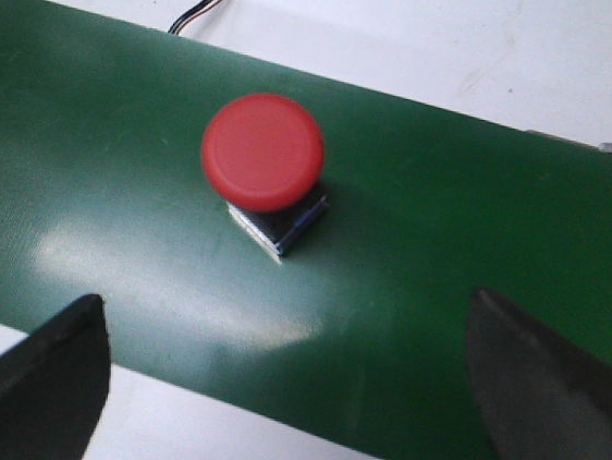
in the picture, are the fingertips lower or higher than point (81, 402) higher
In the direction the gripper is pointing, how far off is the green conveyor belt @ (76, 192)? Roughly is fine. about 12 centimetres
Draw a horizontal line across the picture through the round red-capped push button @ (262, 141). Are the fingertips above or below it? below
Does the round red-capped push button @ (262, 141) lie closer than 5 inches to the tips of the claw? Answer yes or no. yes
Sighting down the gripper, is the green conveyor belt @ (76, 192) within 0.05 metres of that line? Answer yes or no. no
